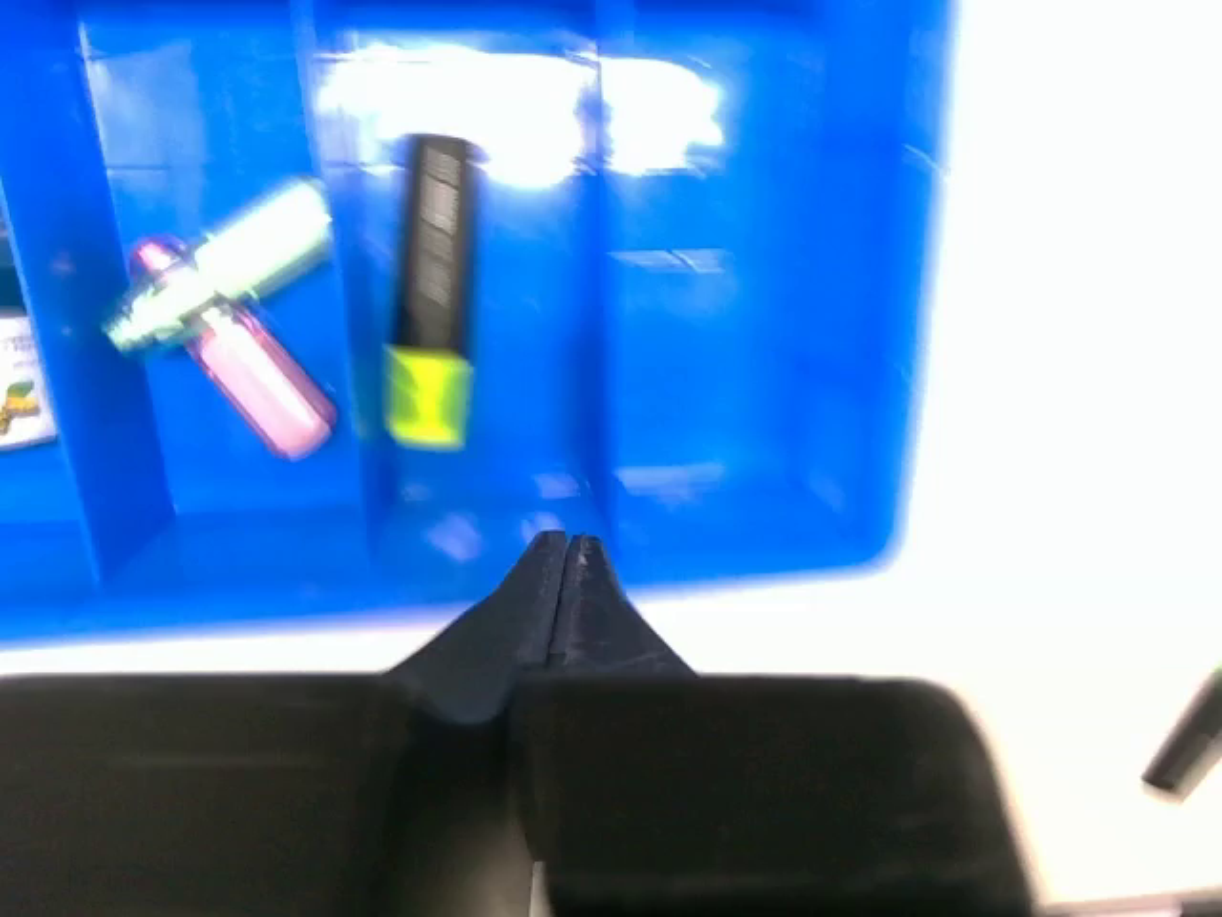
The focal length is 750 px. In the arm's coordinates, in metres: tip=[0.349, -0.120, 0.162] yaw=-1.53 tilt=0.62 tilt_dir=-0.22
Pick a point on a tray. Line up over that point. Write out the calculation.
Tray: pixel (762, 287)
Spot straight below the gripper: (517, 401)
Error right in the image ≈ 0.096 m
Error up in the image ≈ 0.042 m
Image right, in the arm's axes = (cos(yaw), sin(yaw)) = (cos(-1.53), sin(-1.53)) = (0.041, -0.999)
Image up, in the arm's axes = (-sin(yaw), cos(yaw)) = (0.999, 0.041)
Move = error right * image right + error up * image up = 0.096 * (0.041, -0.999) + 0.042 * (0.999, 0.041) = (0.046, -0.094) m
Goal = tip + move = (0.349, -0.120) + (0.046, -0.094) = (0.395, -0.214) m
Distance to move = sqrt(0.046^2 + (-0.094)^2) = 0.105 m
Lined up before moving (within 0.02 m)? 0.105 >= 0.02, so no
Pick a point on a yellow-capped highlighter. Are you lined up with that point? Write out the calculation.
Yellow-capped highlighter: pixel (430, 268)
Spot straight below the gripper: (517, 401)
Error right in the image ≈ -0.029 m
Error up in the image ≈ 0.050 m
Image right, in the arm's axes = (cos(yaw), sin(yaw)) = (cos(-1.53), sin(-1.53)) = (0.041, -0.999)
Image up, in the arm's axes = (-sin(yaw), cos(yaw)) = (0.999, 0.041)
Move = error right * image right + error up * image up = -0.029 * (0.041, -0.999) + 0.050 * (0.999, 0.041) = (0.049, 0.031) m
Goal = tip + move = (0.349, -0.120) + (0.049, 0.031) = (0.398, -0.089) m
Distance to move = sqrt(0.049^2 + 0.031^2) = 0.058 m
Lined up (within 0.02 m)? 0.058 >= 0.02, so no
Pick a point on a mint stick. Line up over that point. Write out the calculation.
Mint stick: pixel (218, 287)
Spot straight below the gripper: (517, 401)
Error right in the image ≈ -0.097 m
Error up in the image ≈ 0.046 m
Image right, in the arm's axes = (cos(yaw), sin(yaw)) = (cos(-1.53), sin(-1.53)) = (0.041, -0.999)
Image up, in the arm's axes = (-sin(yaw), cos(yaw)) = (0.999, 0.041)
Move = error right * image right + error up * image up = -0.097 * (0.041, -0.999) + 0.046 * (0.999, 0.041) = (0.042, 0.099) m
Goal = tip + move = (0.349, -0.120) + (0.042, 0.099) = (0.391, -0.021) m
Distance to move = sqrt(0.042^2 + 0.099^2) = 0.108 m
Lined up before moving (within 0.02 m)? 0.108 >= 0.02, so no
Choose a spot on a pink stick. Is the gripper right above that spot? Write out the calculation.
Pink stick: pixel (258, 373)
Spot straight below the gripper: (517, 401)
Error right in the image ≈ -0.089 m
Error up in the image ≈ 0.017 m
Image right, in the arm's axes = (cos(yaw), sin(yaw)) = (cos(-1.53), sin(-1.53)) = (0.041, -0.999)
Image up, in the arm's axes = (-sin(yaw), cos(yaw)) = (0.999, 0.041)
Move = error right * image right + error up * image up = -0.089 * (0.041, -0.999) + 0.017 * (0.999, 0.041) = (0.013, 0.090) m
Goal = tip + move = (0.349, -0.120) + (0.013, 0.090) = (0.362, -0.030) m
Distance to move = sqrt(0.013^2 + 0.090^2) = 0.091 m
Lined up (within 0.02 m)? 0.091 >= 0.02, so no
